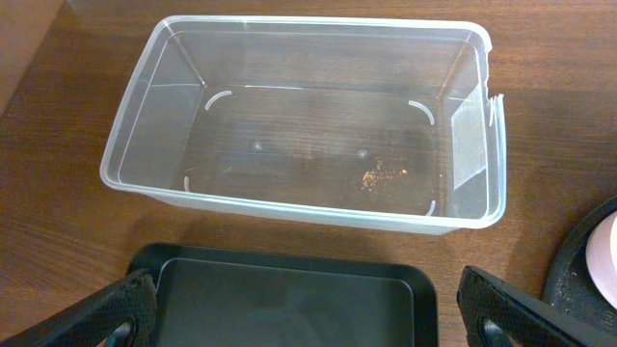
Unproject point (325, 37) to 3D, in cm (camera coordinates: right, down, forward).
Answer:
(1.5, -13.5, 30.8)

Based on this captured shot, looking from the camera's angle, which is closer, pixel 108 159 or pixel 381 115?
pixel 108 159

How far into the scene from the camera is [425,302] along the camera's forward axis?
271 millimetres

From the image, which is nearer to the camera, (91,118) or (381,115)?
(381,115)

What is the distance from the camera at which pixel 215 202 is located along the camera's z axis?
0.797 ft

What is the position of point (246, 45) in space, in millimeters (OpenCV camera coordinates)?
(-67, -137, 332)

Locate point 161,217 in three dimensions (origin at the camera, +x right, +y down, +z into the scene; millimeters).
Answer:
(-161, 47, 339)

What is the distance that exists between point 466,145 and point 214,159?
262 mm

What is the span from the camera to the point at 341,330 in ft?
0.920

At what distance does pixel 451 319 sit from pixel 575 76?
31.2 centimetres

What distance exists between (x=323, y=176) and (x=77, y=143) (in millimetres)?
311

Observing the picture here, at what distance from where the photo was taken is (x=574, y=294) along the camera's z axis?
27.4 centimetres

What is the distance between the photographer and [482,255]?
0.295m

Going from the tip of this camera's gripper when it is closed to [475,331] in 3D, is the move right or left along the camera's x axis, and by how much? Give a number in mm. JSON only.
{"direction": "right", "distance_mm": 47}

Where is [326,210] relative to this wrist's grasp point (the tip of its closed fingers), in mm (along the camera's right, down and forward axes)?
(13, -7, 131)

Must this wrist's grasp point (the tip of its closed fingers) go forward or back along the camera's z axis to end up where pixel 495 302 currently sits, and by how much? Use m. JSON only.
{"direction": "back", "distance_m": 0.018}

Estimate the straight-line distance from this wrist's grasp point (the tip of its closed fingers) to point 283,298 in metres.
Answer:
0.218

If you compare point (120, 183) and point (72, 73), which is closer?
point (120, 183)

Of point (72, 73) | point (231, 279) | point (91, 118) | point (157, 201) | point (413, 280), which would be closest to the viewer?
point (413, 280)

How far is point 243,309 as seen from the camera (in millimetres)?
295

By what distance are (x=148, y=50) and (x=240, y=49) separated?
0.091m

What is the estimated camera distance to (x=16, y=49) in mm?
431

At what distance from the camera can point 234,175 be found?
0.349m

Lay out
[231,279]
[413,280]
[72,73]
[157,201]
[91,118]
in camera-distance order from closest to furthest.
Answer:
[413,280]
[231,279]
[157,201]
[91,118]
[72,73]

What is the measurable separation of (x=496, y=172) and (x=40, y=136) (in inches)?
20.17

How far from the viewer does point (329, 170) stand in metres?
0.341

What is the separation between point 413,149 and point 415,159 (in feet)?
0.037
